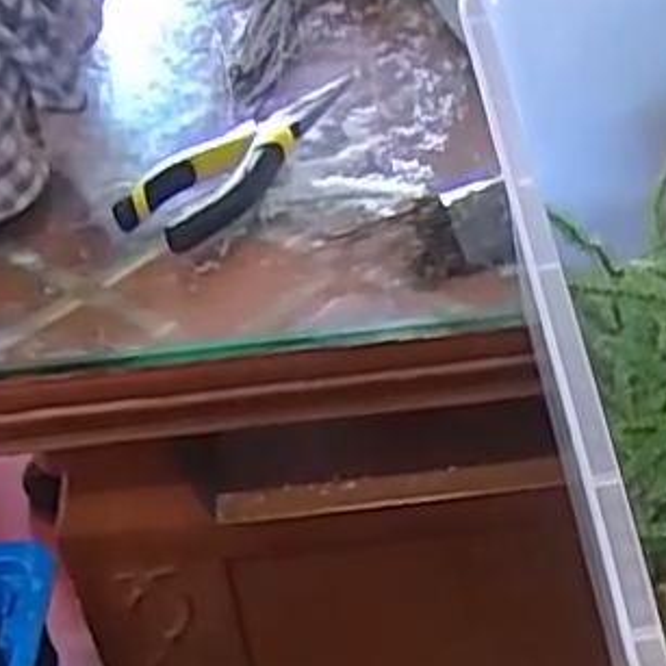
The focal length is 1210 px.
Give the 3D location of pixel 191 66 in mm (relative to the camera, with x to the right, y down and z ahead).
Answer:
(-84, -157, 751)

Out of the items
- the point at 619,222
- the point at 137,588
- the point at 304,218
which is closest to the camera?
the point at 619,222

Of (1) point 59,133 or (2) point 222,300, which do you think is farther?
(1) point 59,133

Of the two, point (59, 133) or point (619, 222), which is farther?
point (59, 133)

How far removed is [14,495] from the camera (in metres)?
1.271

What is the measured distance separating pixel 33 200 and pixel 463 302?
238mm

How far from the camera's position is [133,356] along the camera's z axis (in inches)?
21.36

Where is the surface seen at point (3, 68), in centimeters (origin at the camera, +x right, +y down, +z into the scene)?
(-16.1, -12.7, 61.1)

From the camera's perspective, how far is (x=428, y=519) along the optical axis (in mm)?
664

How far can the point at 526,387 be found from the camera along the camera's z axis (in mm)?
576

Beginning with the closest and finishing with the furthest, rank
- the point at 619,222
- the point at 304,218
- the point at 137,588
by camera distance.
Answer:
the point at 619,222 → the point at 304,218 → the point at 137,588

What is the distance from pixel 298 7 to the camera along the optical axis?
78.6cm

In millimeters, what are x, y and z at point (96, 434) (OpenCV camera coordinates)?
(-114, 50, 583)

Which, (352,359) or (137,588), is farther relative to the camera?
(137,588)

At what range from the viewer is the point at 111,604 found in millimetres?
692

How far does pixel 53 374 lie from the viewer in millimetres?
546

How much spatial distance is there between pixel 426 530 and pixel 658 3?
1.041 feet

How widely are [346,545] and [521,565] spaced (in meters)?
0.105

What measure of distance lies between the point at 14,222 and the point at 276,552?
225mm

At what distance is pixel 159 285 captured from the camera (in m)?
0.582

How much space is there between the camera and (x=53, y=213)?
645 millimetres

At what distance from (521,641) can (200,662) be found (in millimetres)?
200

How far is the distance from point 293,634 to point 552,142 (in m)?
0.354
